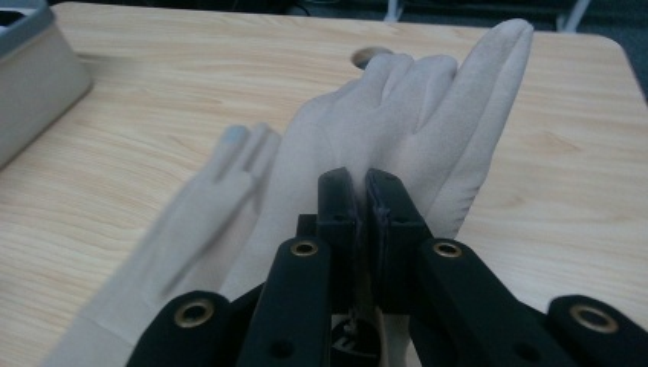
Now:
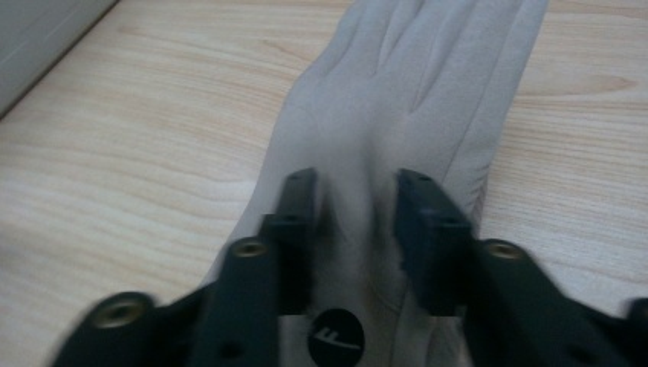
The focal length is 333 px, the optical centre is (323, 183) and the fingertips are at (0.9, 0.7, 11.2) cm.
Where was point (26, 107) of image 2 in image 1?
[3, 177]
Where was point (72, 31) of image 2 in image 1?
[42, 123]
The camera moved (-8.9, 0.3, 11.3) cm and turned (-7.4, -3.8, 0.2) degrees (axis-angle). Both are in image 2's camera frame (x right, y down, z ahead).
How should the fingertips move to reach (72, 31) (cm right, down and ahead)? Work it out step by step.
In image 1: (42, 123)
Lens distortion: small
Corrected for the turn = (42, 123) rotated by (7.4, 3.8, -0.2) degrees = (70, 83)
Shift in y = 83 - 31 = 52 px
Pixels from centre = 83 - 183 = -100 px
Depth = (focal length * move down - pixels from centre * move ahead) / shift = (333 * 0.3 - (-100) * 11.3) / 52 = (99.9 - (-1130)) / 52 = 1229.9 / 52 = 23.7 cm
Right of the camera: about -18.0 cm
Down from the camera: about -10.9 cm
From the fingertips = (right, down, depth) - fingertips = (-18.0, -10.9, 23.7) - (0.9, 0.7, 11.2) = (-18.9, -11.6, 12.5) cm
Between the fingers? no
